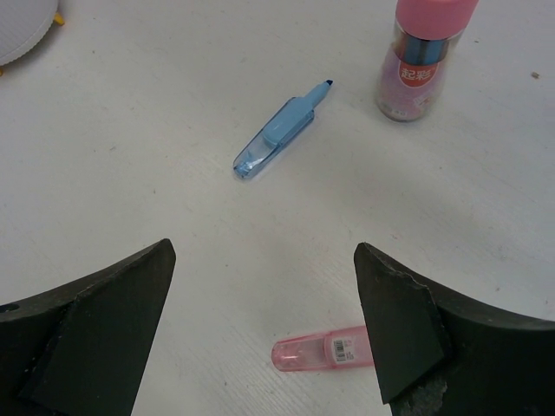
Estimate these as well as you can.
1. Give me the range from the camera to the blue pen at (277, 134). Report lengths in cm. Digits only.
28.3
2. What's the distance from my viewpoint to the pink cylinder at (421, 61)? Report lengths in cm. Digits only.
21.5
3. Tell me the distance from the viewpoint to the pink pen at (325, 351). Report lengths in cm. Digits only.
23.2
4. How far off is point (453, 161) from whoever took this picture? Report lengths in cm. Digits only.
26.6
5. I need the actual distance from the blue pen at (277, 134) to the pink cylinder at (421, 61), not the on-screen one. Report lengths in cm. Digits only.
11.8
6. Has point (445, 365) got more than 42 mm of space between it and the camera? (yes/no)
Yes
